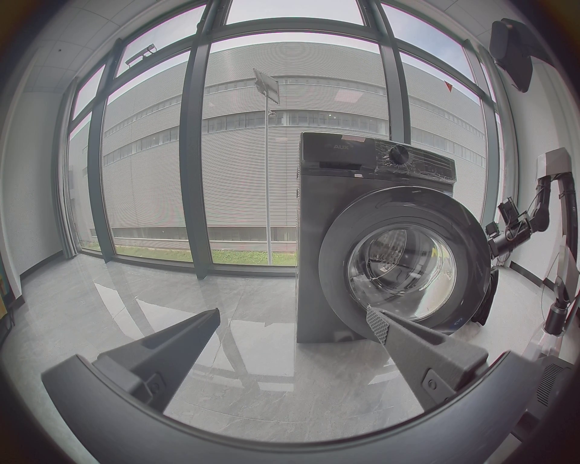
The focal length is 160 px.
- Tell me the distance between the camera and the spot at <241, 218>. Answer in centimetres. A rough figure will do. Write numbers in words.
- One hundred thirteen centimetres
- Say the depth of the spot at <325, 106>. Answer in centimetres. A rough figure will do. Write numbers in words.
- Eighty-eight centimetres
- Please report the distance between the lens and the spot at <228, 141>. Answer in centimetres. A rough figure will do. Write numbers in words.
- Ninety-seven centimetres
